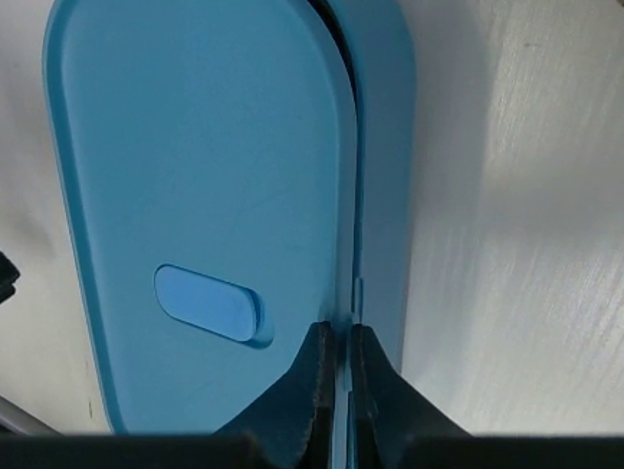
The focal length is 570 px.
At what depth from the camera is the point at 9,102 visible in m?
0.267

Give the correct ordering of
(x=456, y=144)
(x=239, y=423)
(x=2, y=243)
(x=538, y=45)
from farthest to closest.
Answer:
(x=2, y=243) > (x=456, y=144) > (x=538, y=45) > (x=239, y=423)

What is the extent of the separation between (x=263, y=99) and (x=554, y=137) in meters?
0.079

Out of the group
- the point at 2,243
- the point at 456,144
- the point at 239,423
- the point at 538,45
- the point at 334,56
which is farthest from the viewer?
the point at 2,243

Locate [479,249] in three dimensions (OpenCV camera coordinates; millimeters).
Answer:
(52, 5, 173)

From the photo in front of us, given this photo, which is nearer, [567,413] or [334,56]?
[334,56]

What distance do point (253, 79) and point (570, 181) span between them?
0.089 m

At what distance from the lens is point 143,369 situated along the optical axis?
0.200m

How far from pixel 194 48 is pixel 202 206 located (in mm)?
41

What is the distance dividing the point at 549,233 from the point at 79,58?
14.3cm

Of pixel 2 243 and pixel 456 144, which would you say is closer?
pixel 456 144

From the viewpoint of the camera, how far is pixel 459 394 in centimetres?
19.7

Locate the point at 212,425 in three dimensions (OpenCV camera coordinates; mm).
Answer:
(-34, 65, 190)

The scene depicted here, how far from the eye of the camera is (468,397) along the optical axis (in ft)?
0.640

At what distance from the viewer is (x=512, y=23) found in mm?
146

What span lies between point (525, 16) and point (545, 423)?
12.9cm

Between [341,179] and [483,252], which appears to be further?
[483,252]

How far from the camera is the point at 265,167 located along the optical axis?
141mm

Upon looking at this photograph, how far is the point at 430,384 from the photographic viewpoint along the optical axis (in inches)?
7.95

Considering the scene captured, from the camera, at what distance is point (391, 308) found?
0.583 ft

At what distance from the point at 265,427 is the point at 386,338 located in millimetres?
100

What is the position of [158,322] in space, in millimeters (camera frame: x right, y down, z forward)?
(-50, 29, 187)

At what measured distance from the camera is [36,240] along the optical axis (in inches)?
11.74
